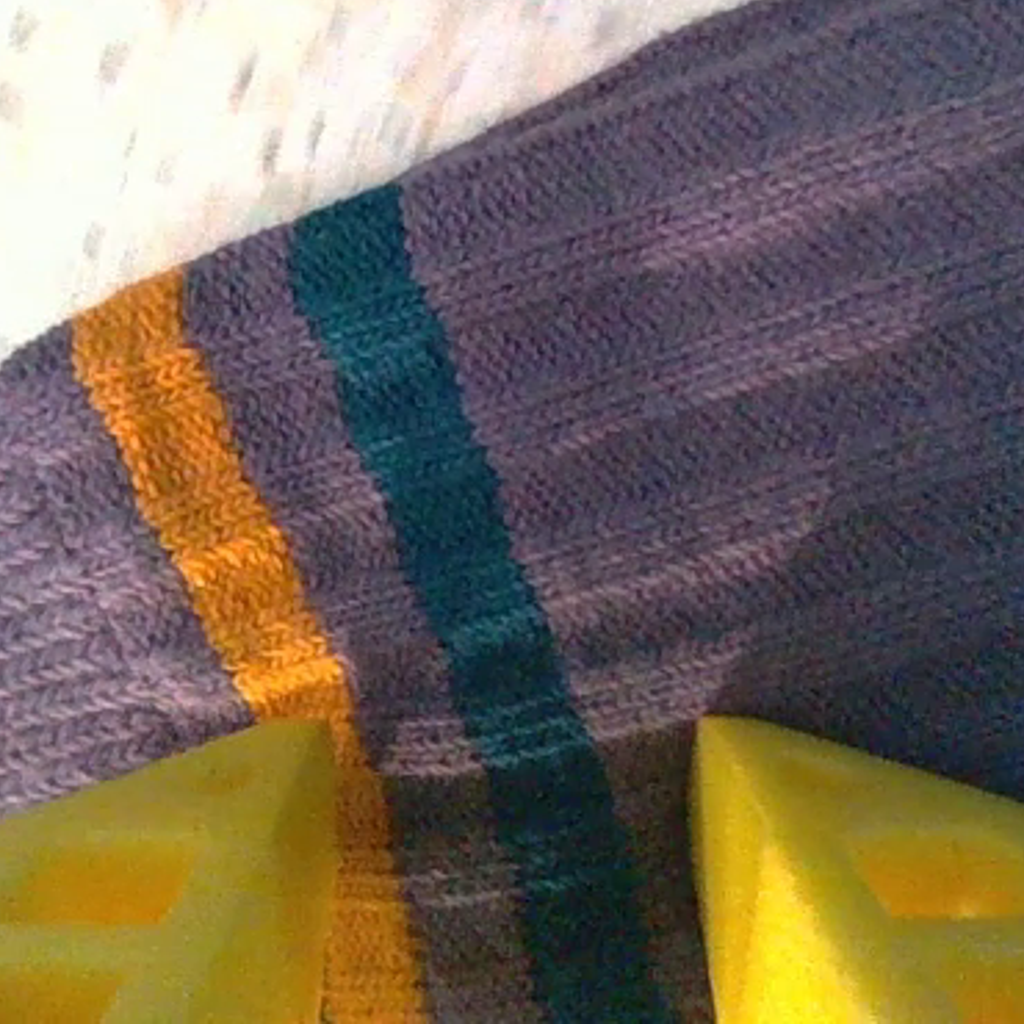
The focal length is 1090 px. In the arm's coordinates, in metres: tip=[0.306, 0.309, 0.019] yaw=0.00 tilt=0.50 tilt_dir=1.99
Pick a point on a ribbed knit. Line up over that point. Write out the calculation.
Ribbed knit: at (770, 388)
Going straight down, the gripper lands at: (512, 773)
Gap right in the picture ~ 0.021 m
Gap up in the picture ~ 0.033 m
Picture right, in the arm's axes = (cos(yaw), sin(yaw)) = (cos(0.00), sin(0.00)) = (1.000, 0.000)
Picture up, in the arm's axes = (-sin(yaw), cos(yaw)) = (0.000, 1.000)
Move = gap right * picture right + gap up * picture up = 0.021 * (1.000, 0.000) + 0.033 * (0.000, 1.000) = (0.021, 0.033) m
Goal = tip + move = (0.306, 0.309) + (0.021, 0.033) = (0.327, 0.342) m
Length of the move = sqrt(0.021**2 + 0.033**2) = 0.039 m
Already lined up (within 0.02 m)? 0.039 >= 0.02, so no
